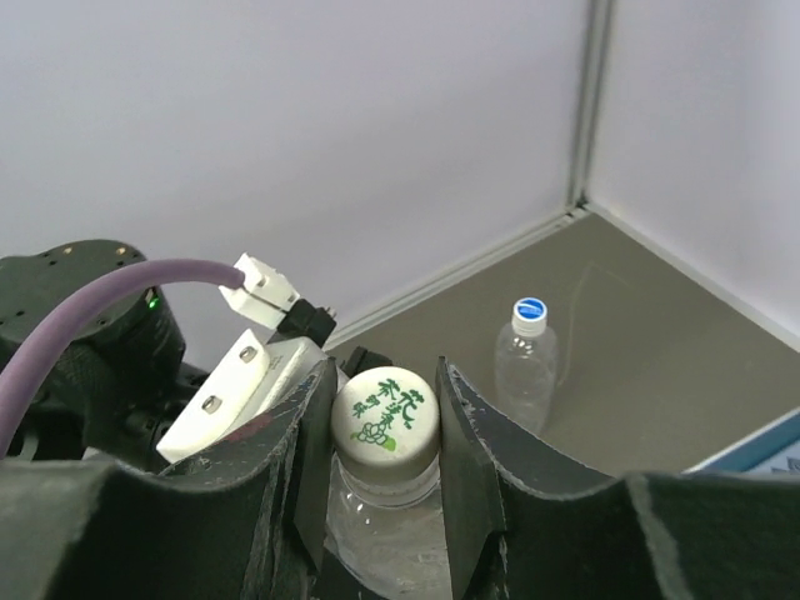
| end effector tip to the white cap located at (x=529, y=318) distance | 0.327 m |
